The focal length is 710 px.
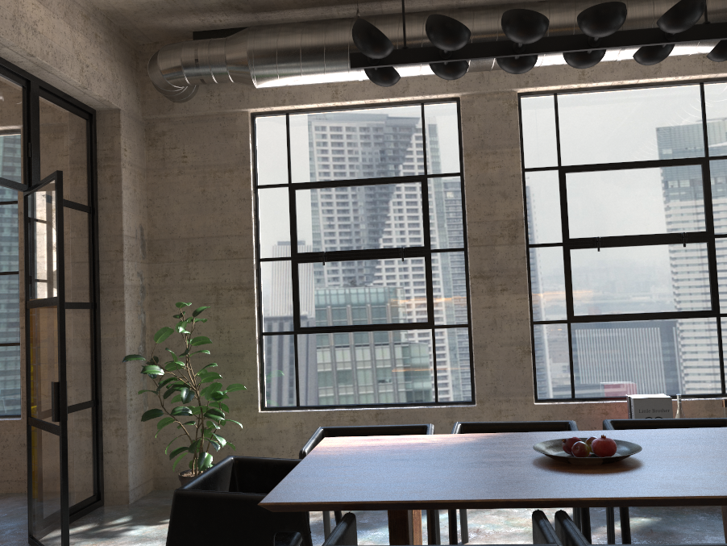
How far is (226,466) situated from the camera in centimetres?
337

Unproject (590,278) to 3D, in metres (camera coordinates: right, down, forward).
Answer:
(1.83, 0.05, 5.73)

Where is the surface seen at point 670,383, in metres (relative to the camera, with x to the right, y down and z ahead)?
(2.42, 0.87, 5.61)

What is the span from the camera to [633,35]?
305 cm

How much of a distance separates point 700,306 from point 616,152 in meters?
1.39

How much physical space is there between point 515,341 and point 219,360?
2444mm

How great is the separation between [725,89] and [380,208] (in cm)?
293

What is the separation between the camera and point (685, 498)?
7.61ft

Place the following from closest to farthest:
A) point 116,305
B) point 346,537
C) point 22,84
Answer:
point 346,537, point 22,84, point 116,305

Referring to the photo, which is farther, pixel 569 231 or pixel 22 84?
pixel 569 231

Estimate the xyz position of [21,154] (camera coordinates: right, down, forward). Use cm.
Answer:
(-228, -79, 480)

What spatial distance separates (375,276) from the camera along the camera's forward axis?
5.95 m

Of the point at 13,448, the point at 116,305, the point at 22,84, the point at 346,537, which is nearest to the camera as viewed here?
the point at 346,537

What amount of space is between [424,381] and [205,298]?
6.44 feet

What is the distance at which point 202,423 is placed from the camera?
5.43 metres

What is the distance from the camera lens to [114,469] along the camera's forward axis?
5.61 m

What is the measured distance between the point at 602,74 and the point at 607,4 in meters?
3.07

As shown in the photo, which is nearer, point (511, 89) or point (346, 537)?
point (346, 537)

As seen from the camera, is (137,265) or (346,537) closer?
(346,537)

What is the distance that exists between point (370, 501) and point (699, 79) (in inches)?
189

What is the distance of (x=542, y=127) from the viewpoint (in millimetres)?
5836

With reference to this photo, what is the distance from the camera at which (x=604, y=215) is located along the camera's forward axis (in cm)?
574

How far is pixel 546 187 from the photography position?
5807mm
